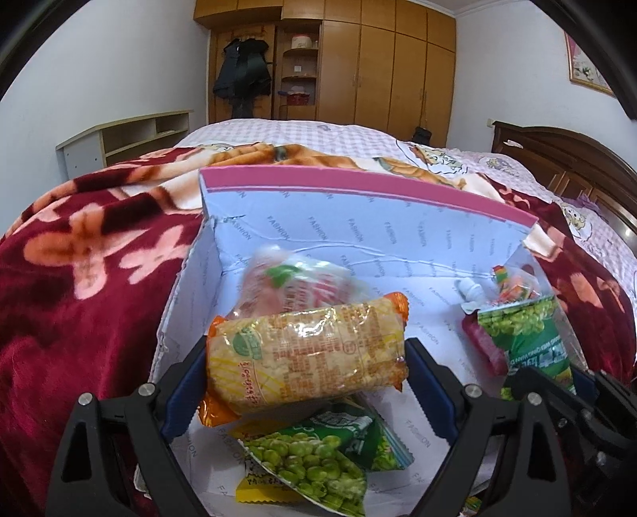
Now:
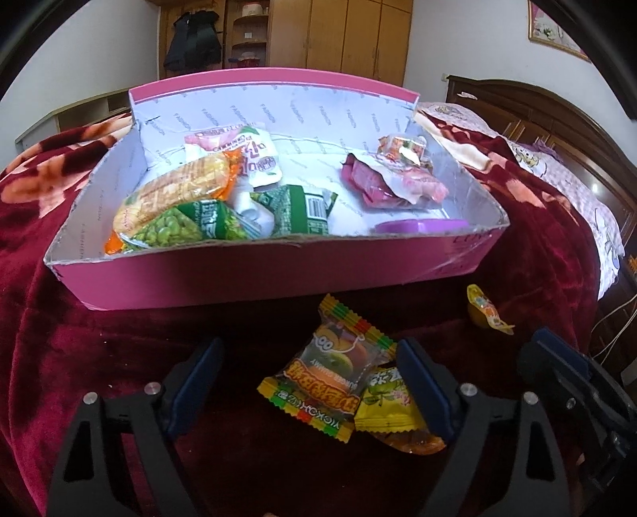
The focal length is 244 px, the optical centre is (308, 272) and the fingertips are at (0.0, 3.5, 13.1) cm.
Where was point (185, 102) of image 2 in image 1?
[283, 203]
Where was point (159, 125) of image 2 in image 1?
[244, 226]
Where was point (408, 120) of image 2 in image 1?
[519, 244]
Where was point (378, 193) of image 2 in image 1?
[502, 367]
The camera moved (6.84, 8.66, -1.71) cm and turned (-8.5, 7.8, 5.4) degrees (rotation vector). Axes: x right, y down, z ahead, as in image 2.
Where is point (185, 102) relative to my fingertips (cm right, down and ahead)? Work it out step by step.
Match in image 1: (283, 203)
Lens distortion: too large to triangulate
Depth by eye ≈ 15.4 cm
Right of the camera ≈ -10.7 cm
Down from the camera ≈ -14.8 cm
From the fingertips = (right, down, depth) - fingertips = (-10.7, -14.8, 15.4) - (0.0, 3.5, 13.1) = (-10.7, -18.3, 2.3) cm
Is that point where the fingertips would close? no
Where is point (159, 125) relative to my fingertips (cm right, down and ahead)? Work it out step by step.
Match in image 1: (244, 226)
Lens distortion: too large to triangulate
Depth by eye ≈ 16.3 cm
Right of the camera ≈ -13.6 cm
Down from the camera ≈ -13.5 cm
From the fingertips = (right, down, depth) - fingertips = (-13.6, -13.5, 16.3) - (0.0, 3.5, 13.1) = (-13.6, -17.0, 3.2) cm
Is that point where the fingertips would close? no
